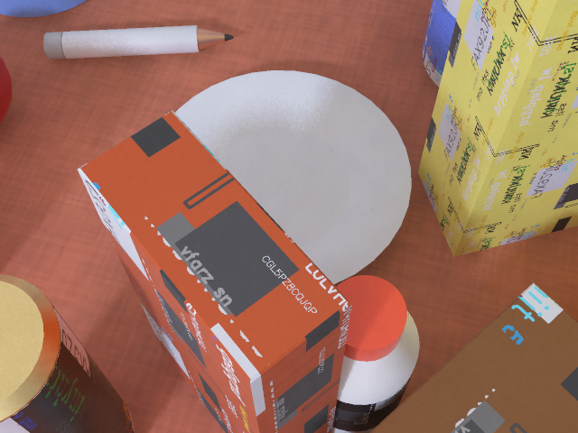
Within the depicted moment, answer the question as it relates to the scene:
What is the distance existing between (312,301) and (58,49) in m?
0.320

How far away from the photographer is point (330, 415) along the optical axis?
0.304 metres

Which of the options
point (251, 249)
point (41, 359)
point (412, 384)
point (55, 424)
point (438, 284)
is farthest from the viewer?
point (438, 284)

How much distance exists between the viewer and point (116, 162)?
23.1 cm

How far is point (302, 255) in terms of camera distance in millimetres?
214

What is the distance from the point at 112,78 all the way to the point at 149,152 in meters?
0.250

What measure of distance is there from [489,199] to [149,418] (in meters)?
0.193

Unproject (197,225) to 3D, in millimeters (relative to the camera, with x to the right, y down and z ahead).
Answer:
(-27, 3, 220)

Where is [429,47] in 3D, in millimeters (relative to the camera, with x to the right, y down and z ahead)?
(83, -100, 442)

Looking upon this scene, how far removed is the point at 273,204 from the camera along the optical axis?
0.414m

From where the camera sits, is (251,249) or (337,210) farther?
(337,210)

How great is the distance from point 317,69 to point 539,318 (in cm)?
22.6

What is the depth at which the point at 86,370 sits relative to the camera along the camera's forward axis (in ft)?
0.897

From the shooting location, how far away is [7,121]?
0.449 meters

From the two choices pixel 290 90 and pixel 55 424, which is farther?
pixel 290 90

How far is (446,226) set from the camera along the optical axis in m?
0.399

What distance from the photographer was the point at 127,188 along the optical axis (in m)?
0.226
